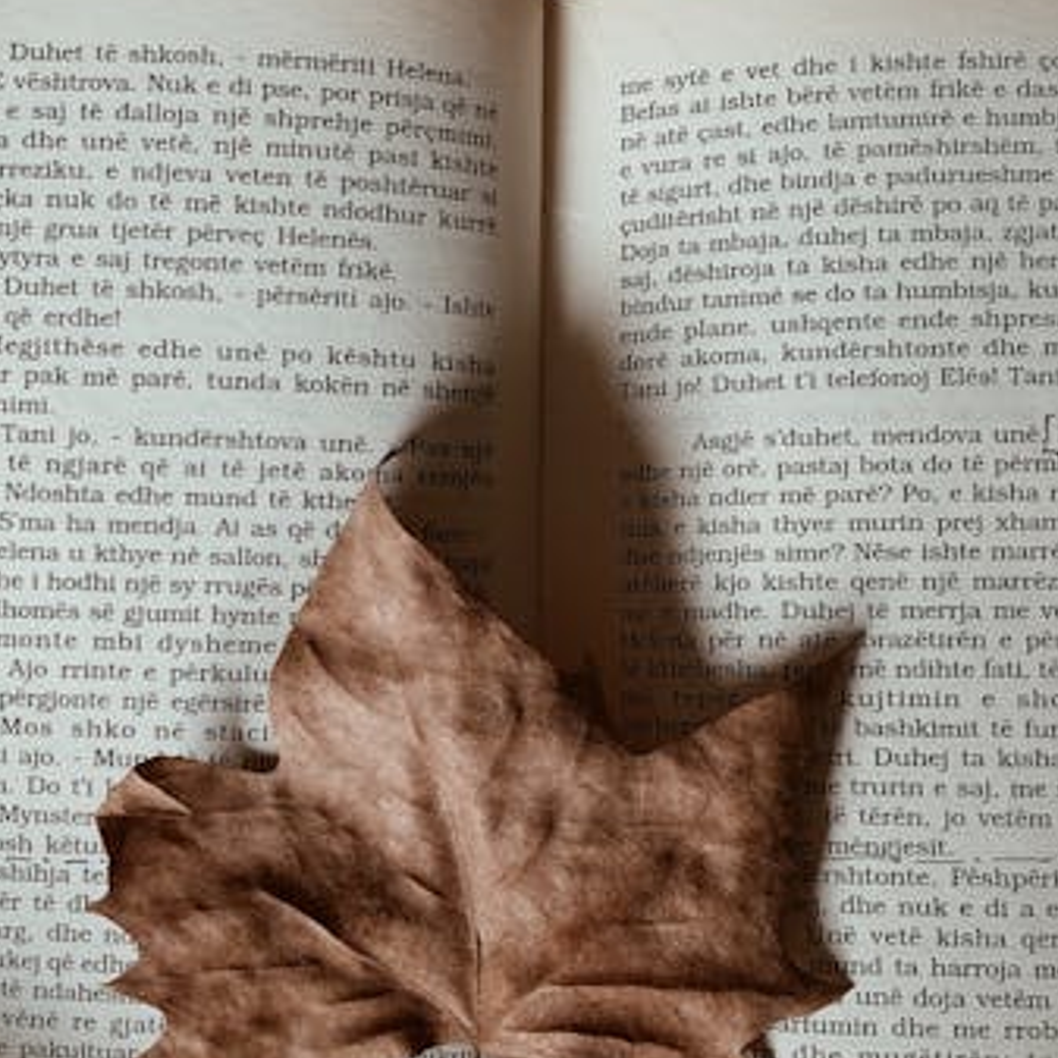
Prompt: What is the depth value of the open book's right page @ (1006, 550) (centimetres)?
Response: 56.2 centimetres

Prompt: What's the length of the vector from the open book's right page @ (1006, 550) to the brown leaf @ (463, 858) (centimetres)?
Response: 10.0 centimetres

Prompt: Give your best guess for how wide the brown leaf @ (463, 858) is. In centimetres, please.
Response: 11.2 centimetres

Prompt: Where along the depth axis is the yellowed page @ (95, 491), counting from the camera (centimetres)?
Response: 56.6 centimetres

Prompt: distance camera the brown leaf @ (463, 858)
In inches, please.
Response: 21.9 inches

